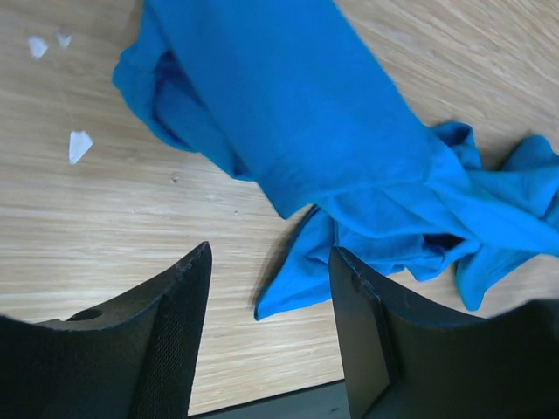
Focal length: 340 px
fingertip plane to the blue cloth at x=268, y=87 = 4.2 cm
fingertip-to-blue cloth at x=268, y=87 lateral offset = Left by 0.1 cm
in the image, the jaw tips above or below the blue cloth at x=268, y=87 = Below
